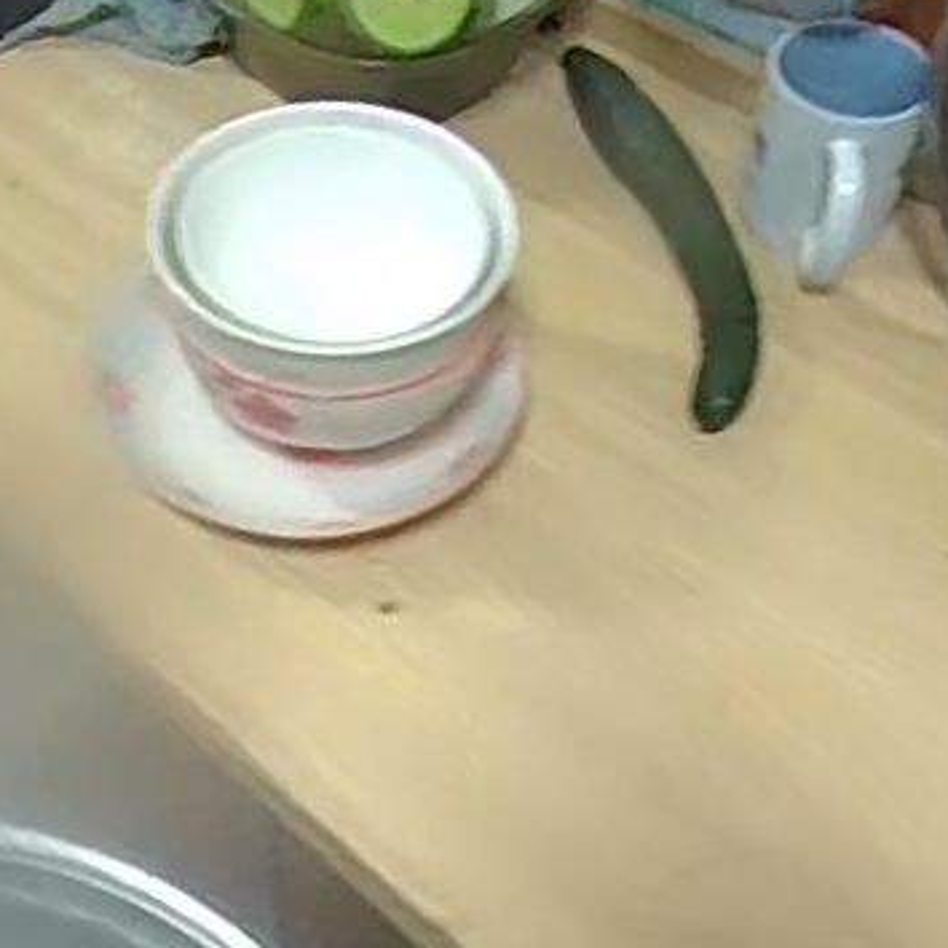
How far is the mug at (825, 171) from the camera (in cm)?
76.7
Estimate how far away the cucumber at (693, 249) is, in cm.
78.4
